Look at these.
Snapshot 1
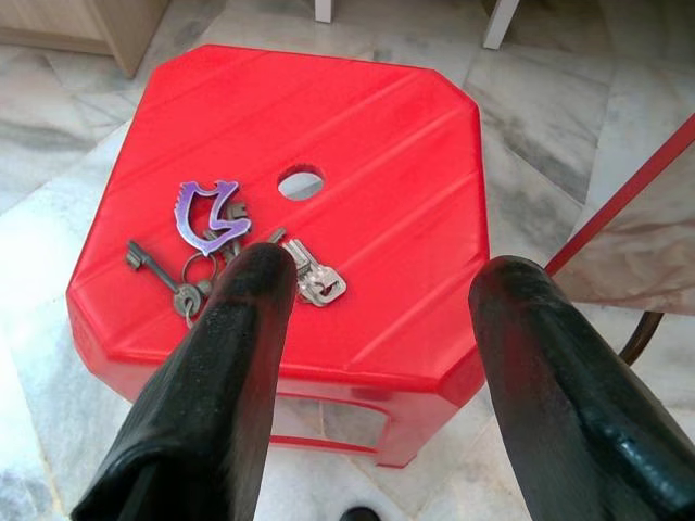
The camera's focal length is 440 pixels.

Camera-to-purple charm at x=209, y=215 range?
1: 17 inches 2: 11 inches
2
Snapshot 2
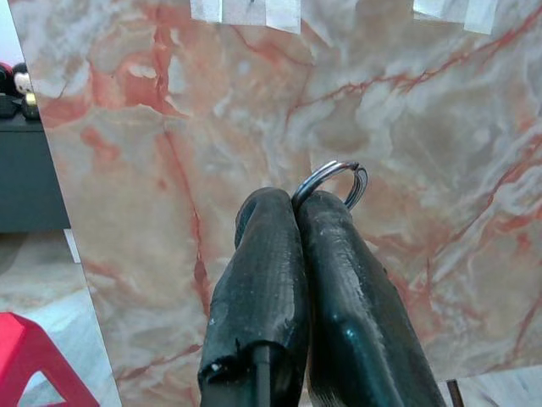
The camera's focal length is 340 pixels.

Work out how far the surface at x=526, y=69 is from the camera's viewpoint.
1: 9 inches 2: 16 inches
2
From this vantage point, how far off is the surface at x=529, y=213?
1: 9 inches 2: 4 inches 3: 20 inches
3
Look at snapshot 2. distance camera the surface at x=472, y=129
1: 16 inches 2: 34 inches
1
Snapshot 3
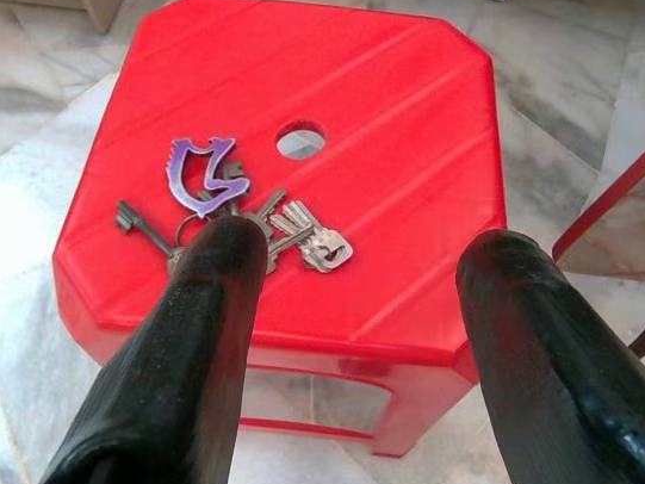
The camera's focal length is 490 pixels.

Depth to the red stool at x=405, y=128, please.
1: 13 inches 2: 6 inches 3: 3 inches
1
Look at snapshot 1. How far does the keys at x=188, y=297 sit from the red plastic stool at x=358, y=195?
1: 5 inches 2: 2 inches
1
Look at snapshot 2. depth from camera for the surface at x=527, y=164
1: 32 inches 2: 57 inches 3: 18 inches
3
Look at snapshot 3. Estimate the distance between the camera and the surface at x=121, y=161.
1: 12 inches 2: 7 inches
1
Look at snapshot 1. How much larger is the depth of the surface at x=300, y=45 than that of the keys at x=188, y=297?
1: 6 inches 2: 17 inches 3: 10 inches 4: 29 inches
4
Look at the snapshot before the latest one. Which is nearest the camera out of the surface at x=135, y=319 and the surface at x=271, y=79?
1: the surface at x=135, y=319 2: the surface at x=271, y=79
2
